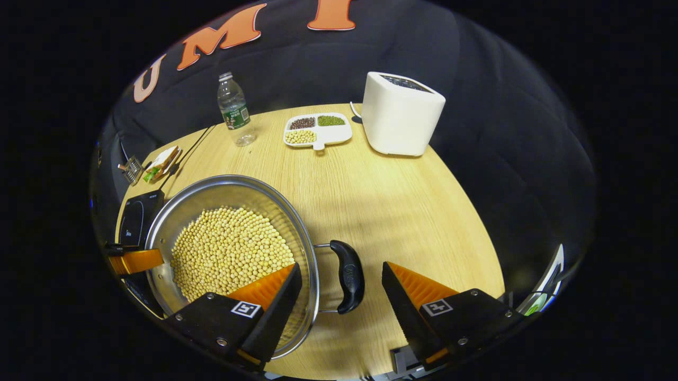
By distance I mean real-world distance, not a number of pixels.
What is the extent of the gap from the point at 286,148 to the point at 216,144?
0.248 meters

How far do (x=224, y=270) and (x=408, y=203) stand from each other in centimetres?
30.0

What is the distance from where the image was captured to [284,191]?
273 millimetres

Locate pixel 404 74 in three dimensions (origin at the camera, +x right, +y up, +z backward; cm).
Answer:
(23.6, 49.7, -43.6)

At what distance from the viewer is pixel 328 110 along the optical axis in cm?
48.0

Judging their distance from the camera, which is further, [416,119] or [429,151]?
[429,151]

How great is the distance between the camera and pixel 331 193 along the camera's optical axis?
0.894 ft

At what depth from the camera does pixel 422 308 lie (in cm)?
6.3

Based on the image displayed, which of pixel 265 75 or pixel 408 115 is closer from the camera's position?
pixel 408 115

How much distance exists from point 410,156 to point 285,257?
1.062 feet

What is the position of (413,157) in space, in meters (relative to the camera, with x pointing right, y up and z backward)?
(0.162, 0.091, -0.338)

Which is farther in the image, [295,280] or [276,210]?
[276,210]

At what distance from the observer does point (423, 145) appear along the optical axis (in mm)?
304

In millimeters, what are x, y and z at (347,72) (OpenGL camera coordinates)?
(25, 471, -436)

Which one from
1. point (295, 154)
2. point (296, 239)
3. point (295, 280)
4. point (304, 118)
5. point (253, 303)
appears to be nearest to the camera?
point (253, 303)

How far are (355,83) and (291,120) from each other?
293 millimetres

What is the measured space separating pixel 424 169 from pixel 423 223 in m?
0.141

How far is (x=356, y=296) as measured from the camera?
117 millimetres

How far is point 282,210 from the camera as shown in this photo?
0.579ft

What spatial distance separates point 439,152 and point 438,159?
40.7cm

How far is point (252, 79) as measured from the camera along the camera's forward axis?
0.385 m

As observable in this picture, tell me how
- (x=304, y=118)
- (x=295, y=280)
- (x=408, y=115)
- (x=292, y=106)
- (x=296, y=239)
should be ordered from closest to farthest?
1. (x=295, y=280)
2. (x=296, y=239)
3. (x=408, y=115)
4. (x=304, y=118)
5. (x=292, y=106)

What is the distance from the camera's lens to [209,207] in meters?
0.210
